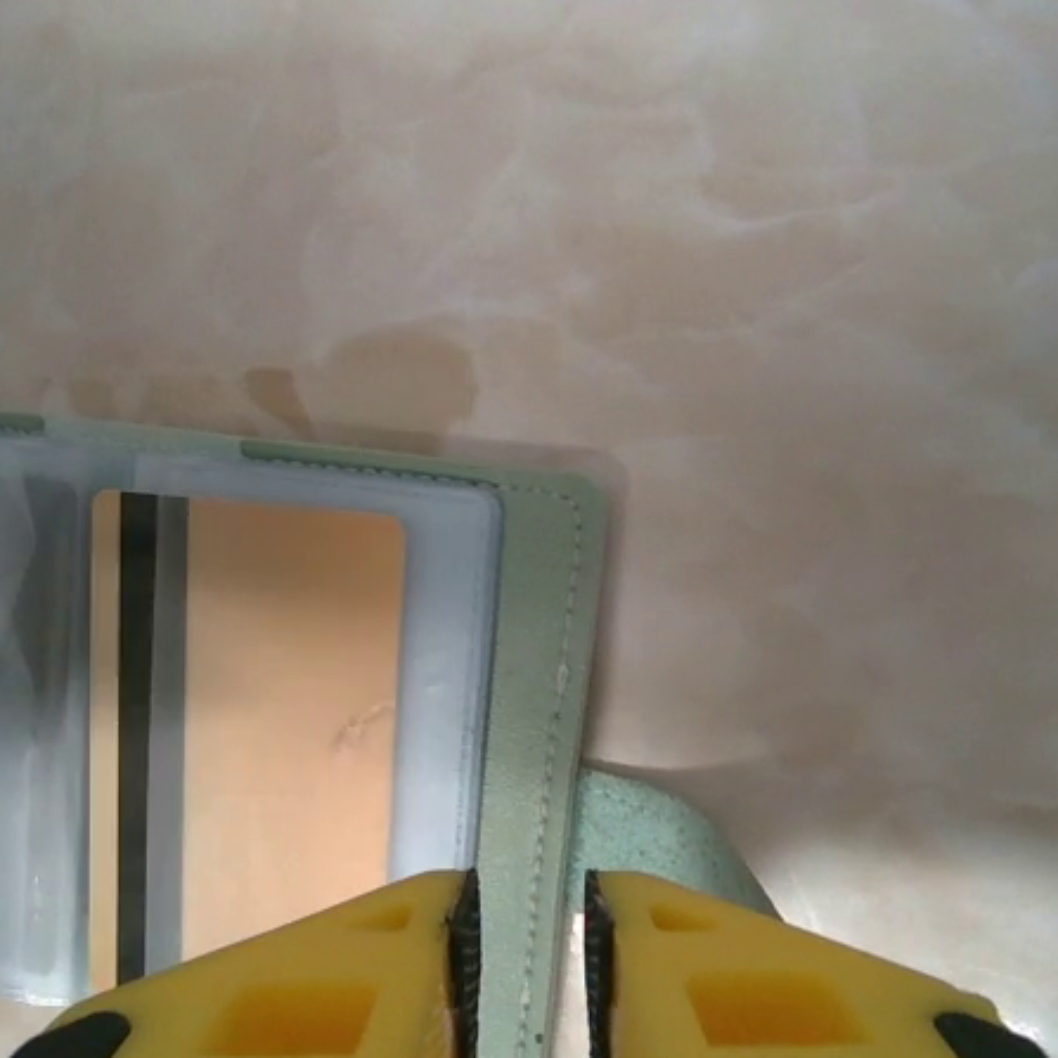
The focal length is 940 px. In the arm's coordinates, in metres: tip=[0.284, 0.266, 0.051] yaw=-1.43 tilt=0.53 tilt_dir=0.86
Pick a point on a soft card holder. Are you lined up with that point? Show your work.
Soft card holder: pixel (543, 649)
Spot straight below the gripper: (636, 797)
Offset right in the picture ≈ -0.013 m
Offset up in the picture ≈ 0.020 m
Picture right, in the arm's axes = (cos(yaw), sin(yaw)) = (cos(-1.43), sin(-1.43)) = (0.140, -0.990)
Picture up, in the arm's axes = (-sin(yaw), cos(yaw)) = (0.990, 0.140)
Move = offset right × picture right + offset up × picture up = -0.013 × (0.140, -0.990) + 0.020 × (0.990, 0.140) = (0.018, 0.016) m
New position = tip + move = (0.284, 0.266) + (0.018, 0.016) = (0.302, 0.282) m
Length of the move = √(0.018² + 0.016²) = 0.024 m
Lined up (within 0.02 m)? 0.024 ≥ 0.02, so no
